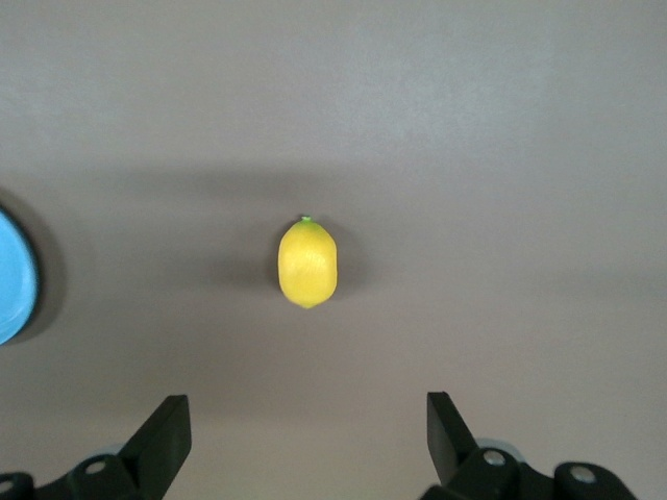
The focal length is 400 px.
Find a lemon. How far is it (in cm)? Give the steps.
Location: (306, 252)
Edge pixels: (307, 217), (307, 307)
Size in the image = 307 − 217 = 90 px
True size ≈ 9.3 cm
Distance = focal length × true size / size in the image = 400 × 9.3 / 90 = 41.3 cm
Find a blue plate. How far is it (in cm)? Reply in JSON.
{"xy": [19, 283], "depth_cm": 44.2}
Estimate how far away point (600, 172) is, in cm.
41.2
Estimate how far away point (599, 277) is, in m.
0.44
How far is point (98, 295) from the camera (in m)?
0.46
